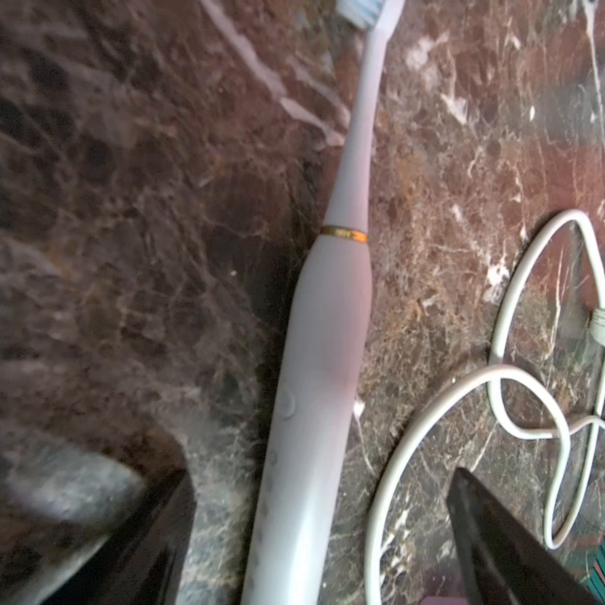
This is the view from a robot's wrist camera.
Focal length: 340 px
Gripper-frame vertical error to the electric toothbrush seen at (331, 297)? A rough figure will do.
up by 5cm
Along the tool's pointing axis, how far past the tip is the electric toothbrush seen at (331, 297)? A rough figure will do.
2cm
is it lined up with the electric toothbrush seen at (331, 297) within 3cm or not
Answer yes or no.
no
